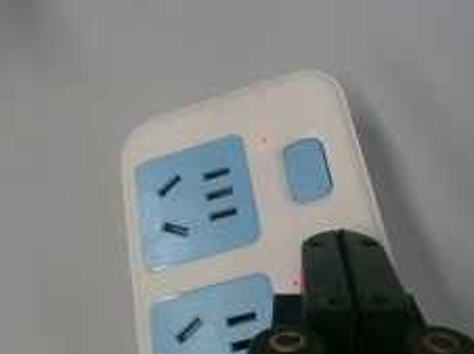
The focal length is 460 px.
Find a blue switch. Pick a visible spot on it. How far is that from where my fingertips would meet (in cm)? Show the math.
Where the fingertips would meet: pixel (326, 260), depth ~ 11.2 cm
Blue switch: pixel (309, 174), depth ~ 12.3 cm
Ahead = object depth - fingertip depth = 12.3 - 11.2 = 1.1 cm
Right of the fingertips ~ -0.4 cm
Down from the fingertips ~ -2.3 cm
Total distance = sqrt(ahead**2 + right**2 + down**2) = sqrt(1.1**2 + (-0.4)**2 + (-2.3)**2) = 2.6 cm
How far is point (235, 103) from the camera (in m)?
0.135
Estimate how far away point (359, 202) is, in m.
0.118
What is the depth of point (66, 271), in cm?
16.6
